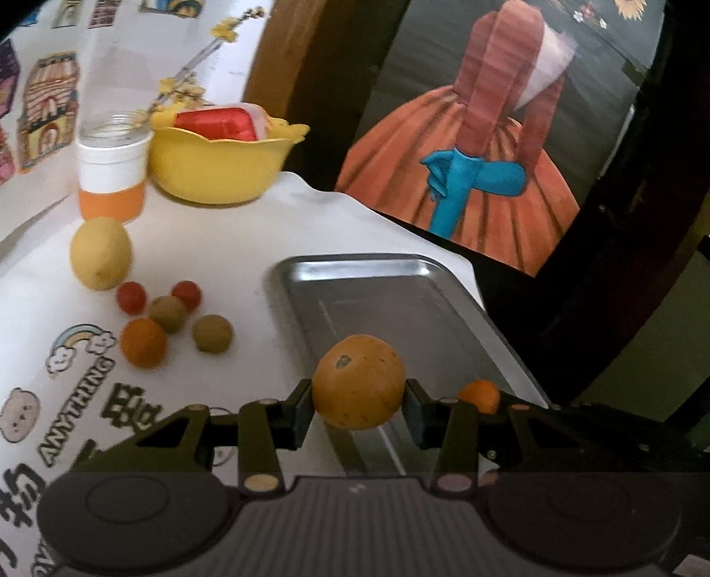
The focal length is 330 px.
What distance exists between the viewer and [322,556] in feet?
0.130

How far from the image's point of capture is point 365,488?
58 millimetres

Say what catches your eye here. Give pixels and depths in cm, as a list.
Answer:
- metal tray (377, 284): 33.2 cm
- lemon (101, 253): 18.0 cm
- yellow bowl (222, 168): 29.7 cm

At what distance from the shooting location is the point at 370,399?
0.130m

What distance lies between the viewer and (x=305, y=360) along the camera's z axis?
227mm

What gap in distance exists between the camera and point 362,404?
0.130 m

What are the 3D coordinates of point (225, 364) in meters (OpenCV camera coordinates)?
(-0.089, 0.038, 0.206)

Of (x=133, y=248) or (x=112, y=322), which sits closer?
(x=112, y=322)

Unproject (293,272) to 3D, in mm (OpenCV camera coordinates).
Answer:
(-58, -33, 294)

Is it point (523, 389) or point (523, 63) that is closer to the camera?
point (523, 389)

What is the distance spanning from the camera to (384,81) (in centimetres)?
55.6

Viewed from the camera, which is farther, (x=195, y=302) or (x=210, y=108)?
(x=210, y=108)

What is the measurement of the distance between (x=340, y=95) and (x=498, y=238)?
50.7 centimetres

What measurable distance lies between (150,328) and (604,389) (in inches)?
33.38

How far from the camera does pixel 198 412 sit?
8.9 cm

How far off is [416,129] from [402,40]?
205mm

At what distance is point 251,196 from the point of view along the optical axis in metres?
0.362

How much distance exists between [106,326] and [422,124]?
667 mm
